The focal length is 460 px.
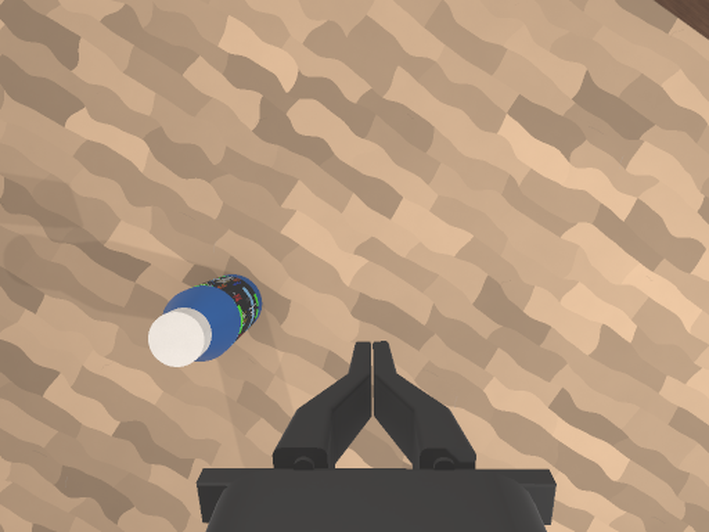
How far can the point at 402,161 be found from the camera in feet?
1.164

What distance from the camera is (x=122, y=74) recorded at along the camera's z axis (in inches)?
13.68

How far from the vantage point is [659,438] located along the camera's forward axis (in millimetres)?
375

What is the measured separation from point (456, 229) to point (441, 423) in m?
0.251

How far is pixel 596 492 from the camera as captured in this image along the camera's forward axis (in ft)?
1.243

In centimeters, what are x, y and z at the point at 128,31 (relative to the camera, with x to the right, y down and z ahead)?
(-17.1, -17.7, 34.5)

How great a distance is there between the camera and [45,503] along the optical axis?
14.78 inches

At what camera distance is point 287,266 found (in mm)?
361

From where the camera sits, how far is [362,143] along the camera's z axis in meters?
0.353

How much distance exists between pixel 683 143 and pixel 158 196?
411 millimetres

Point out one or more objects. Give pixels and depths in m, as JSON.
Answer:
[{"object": "bottle", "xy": [205, 320], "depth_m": 0.254}]

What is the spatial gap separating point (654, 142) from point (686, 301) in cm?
12.9

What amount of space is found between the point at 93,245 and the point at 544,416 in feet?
1.268

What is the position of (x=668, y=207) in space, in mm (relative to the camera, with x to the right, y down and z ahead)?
(247, -46, 360)

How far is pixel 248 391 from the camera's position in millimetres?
369
